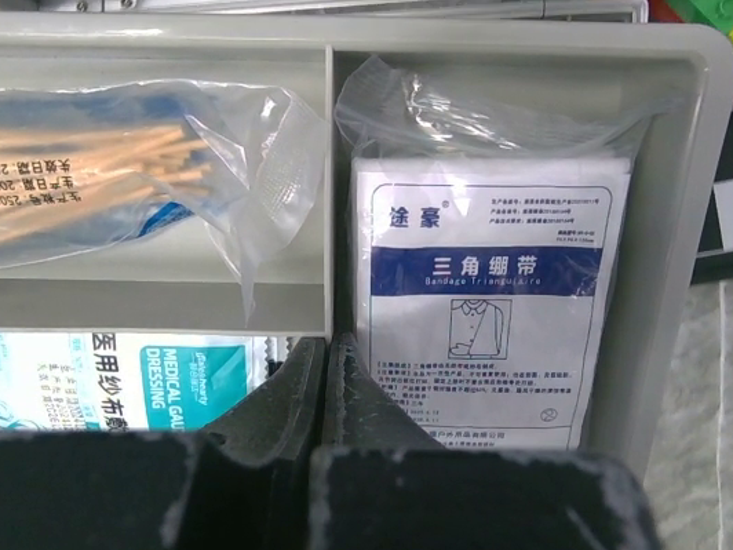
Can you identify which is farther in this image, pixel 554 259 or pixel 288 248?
pixel 288 248

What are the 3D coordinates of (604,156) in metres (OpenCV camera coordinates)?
(0.058, -0.029, 0.132)

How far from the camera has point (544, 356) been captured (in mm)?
148

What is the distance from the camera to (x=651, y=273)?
141 millimetres

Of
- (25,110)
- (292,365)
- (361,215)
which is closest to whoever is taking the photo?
(292,365)

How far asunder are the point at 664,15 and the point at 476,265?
20.5 cm

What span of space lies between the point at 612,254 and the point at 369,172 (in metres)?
0.066

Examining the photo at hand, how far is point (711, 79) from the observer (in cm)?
12.0

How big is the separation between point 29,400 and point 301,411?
0.451 ft

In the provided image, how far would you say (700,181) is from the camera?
0.127m

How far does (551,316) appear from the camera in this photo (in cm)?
14.5

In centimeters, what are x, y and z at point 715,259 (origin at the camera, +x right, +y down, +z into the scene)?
(18.4, -0.8, 28.5)

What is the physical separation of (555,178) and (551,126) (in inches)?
0.69

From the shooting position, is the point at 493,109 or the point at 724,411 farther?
the point at 724,411

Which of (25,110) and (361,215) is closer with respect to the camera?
(361,215)

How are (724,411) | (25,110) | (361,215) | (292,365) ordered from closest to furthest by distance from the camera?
(292,365) < (361,215) < (25,110) < (724,411)

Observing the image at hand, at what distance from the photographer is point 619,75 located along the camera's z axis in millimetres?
145

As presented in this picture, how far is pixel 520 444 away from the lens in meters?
0.158

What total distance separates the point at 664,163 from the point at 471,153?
0.047 meters

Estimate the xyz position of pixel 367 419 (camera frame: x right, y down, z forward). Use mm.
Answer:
(0, 23, 85)

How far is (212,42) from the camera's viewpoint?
132mm

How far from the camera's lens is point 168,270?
0.177m

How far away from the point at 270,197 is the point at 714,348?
0.277 metres
